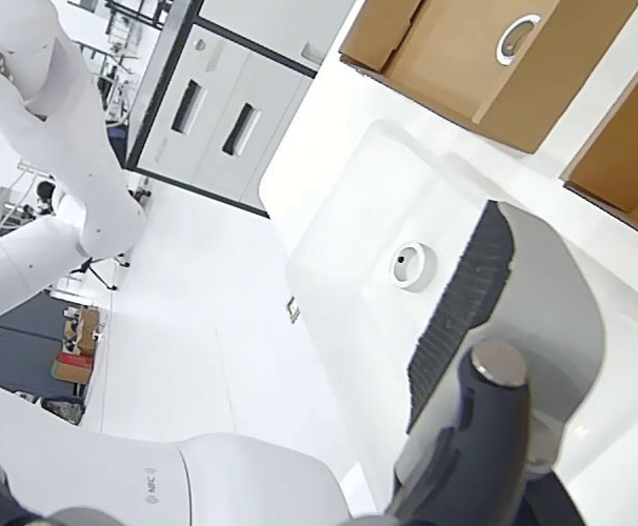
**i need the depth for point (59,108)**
Its depth is about 45.7 cm.

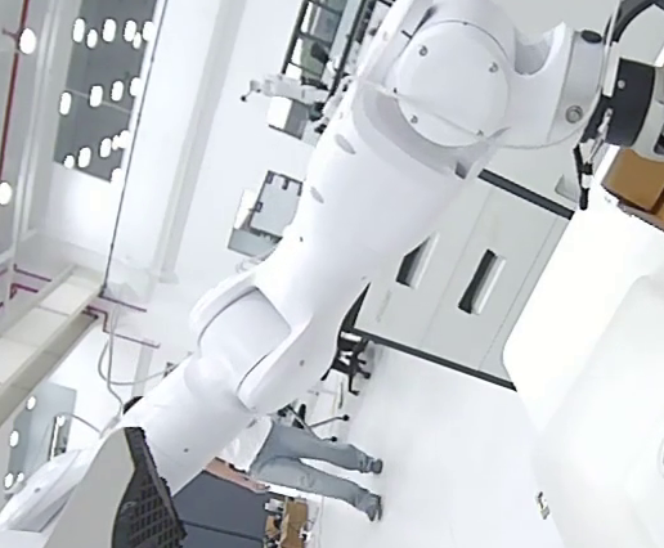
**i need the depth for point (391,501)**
Its depth is about 381.3 cm.

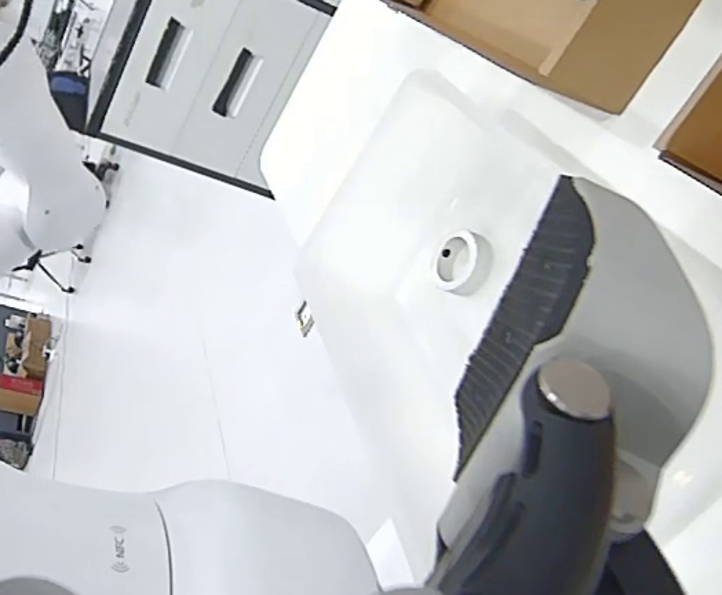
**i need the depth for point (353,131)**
Its depth is about 74.6 cm.

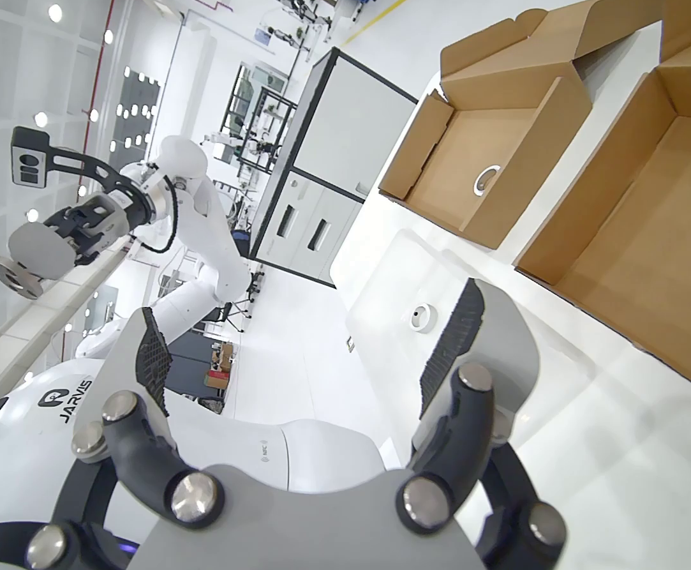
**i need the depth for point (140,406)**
Its depth is about 7.0 cm.

